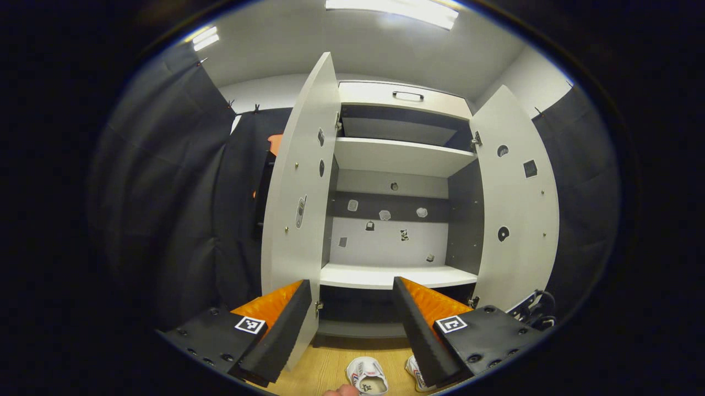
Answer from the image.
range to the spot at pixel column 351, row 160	0.646 m
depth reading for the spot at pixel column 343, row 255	0.689 m
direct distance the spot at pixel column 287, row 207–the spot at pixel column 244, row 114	1.379 m
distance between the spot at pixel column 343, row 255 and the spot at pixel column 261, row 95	1.903 m
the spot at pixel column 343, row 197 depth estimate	0.726 m
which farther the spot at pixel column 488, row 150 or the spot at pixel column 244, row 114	the spot at pixel column 244, row 114
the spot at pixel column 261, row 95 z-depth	1.363 m
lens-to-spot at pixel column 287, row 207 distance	0.212 m
